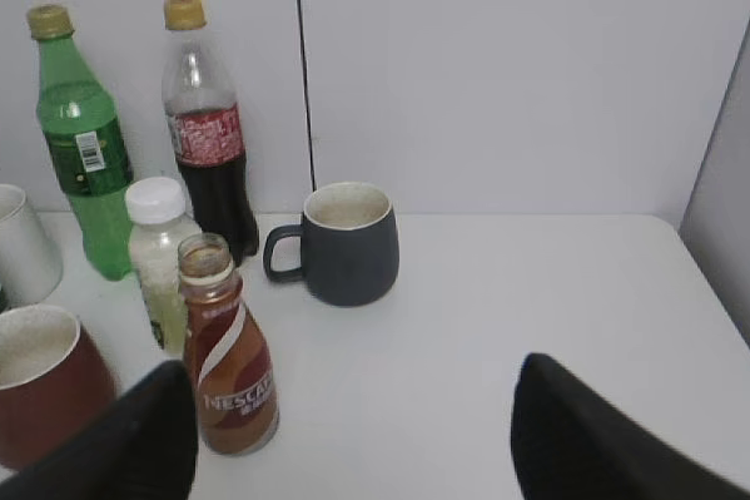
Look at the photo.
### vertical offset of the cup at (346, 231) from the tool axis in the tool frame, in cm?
down: 9

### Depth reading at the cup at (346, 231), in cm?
49

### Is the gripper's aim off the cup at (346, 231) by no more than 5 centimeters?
no

